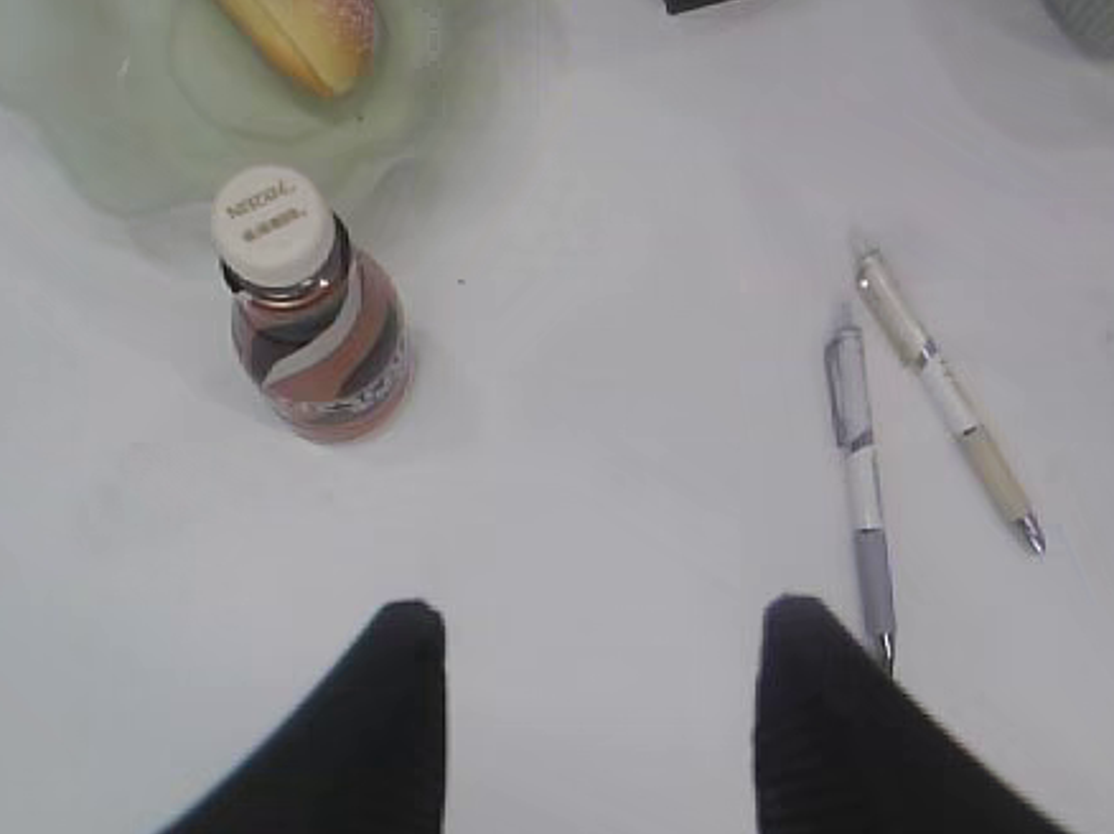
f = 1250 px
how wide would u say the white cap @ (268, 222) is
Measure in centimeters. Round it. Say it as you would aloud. Three centimetres.
